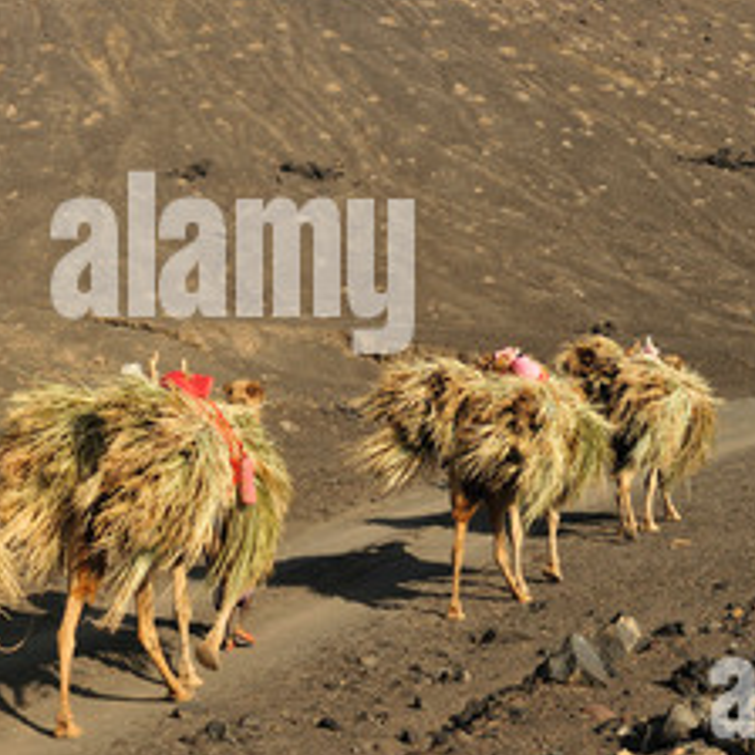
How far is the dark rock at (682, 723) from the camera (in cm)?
747.3
